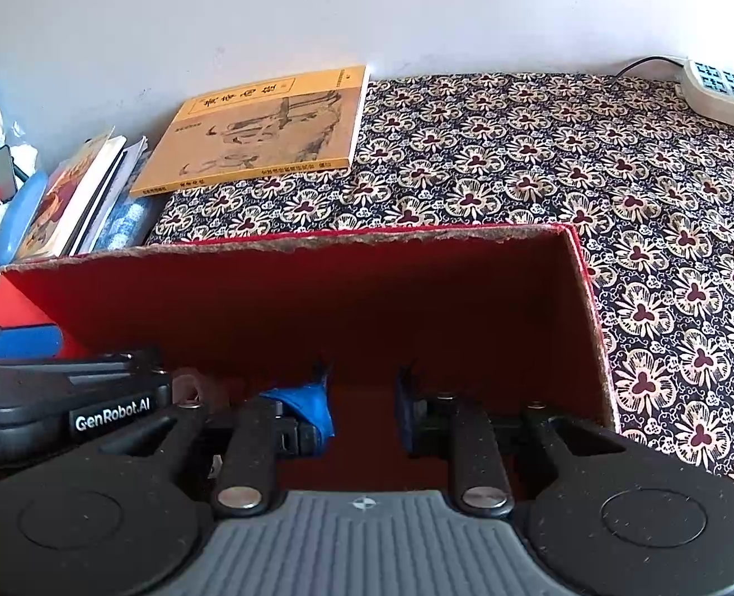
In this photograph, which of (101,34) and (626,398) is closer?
(626,398)

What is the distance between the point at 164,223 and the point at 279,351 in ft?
0.77

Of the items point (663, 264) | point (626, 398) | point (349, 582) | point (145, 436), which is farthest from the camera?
point (663, 264)

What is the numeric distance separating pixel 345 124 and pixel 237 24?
0.653 ft

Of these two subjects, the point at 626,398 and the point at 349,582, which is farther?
the point at 626,398

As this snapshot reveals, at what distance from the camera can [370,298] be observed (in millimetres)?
156

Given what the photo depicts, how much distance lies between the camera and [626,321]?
0.728 ft

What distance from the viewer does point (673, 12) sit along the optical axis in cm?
28.4

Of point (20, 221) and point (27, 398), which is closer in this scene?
point (27, 398)

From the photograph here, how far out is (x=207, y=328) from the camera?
19.1 cm

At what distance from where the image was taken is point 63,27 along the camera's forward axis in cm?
35.8

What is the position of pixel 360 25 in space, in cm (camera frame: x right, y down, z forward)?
(-0.7, -29.4, 38.2)

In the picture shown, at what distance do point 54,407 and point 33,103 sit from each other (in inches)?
26.66

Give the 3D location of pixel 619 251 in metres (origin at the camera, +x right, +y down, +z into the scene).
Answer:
(0.175, -0.030, 0.250)

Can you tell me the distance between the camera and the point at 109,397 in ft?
0.33

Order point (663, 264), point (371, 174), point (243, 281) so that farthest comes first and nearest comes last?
1. point (371, 174)
2. point (663, 264)
3. point (243, 281)

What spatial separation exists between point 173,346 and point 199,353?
0.02 meters

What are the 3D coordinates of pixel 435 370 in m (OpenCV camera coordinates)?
(0.034, 0.036, 0.202)

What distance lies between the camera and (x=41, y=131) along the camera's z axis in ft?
1.64

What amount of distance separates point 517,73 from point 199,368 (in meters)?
0.43

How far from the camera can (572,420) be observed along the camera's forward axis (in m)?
0.08

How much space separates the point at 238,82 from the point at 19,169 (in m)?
0.37

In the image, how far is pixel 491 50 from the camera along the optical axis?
386mm
